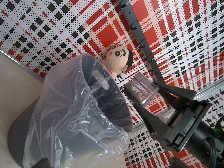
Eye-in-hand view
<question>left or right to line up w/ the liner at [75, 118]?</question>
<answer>left</answer>
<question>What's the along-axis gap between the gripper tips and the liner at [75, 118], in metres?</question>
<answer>0.100</answer>
